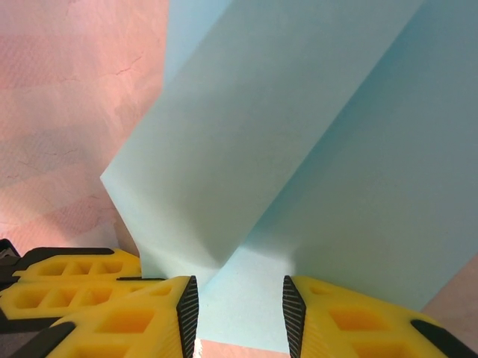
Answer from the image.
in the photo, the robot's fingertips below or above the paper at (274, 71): Below
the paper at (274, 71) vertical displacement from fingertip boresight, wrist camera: Up 0.066 meters
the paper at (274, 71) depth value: 0.063 meters
